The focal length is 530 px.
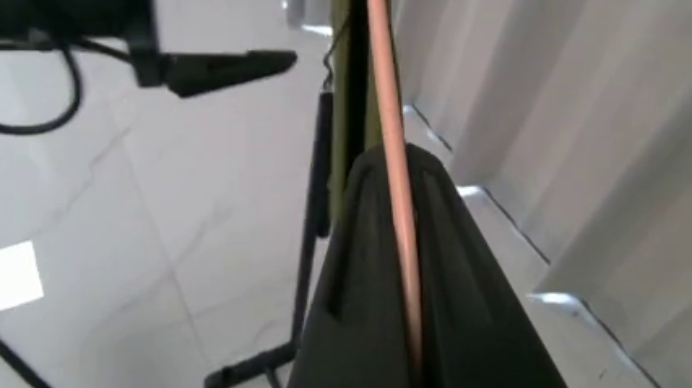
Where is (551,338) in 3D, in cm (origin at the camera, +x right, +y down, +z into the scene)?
(51.8, 36.4, 132.9)

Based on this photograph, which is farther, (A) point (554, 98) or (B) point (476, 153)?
(B) point (476, 153)

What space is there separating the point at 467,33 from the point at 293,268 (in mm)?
816

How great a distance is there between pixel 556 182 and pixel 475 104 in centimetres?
29.3

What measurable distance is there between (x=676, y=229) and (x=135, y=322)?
1.197 meters

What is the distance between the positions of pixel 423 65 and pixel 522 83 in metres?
0.451

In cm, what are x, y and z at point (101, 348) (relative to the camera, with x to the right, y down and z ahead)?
(-53.5, 33.6, 115.4)

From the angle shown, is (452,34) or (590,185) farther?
(452,34)

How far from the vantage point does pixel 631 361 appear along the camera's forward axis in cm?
130.2

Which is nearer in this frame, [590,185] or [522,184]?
[590,185]

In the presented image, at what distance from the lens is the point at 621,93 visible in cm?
110.5

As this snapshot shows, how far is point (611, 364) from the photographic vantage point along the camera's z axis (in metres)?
1.300

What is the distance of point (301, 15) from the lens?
1996 millimetres

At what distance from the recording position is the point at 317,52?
6.328ft

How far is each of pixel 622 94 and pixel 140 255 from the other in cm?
118.2

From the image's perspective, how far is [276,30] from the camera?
1988 millimetres

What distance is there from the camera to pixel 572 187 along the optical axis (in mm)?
1312

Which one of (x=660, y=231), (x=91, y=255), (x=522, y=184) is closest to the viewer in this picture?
(x=660, y=231)

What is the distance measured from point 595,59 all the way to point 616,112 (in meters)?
0.128

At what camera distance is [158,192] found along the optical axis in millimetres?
1440

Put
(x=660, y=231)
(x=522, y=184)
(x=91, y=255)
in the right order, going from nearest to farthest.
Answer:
(x=660, y=231), (x=91, y=255), (x=522, y=184)

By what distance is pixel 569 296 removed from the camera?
1.377 m

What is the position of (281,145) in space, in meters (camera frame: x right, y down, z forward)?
(-0.199, -0.153, 1.620)
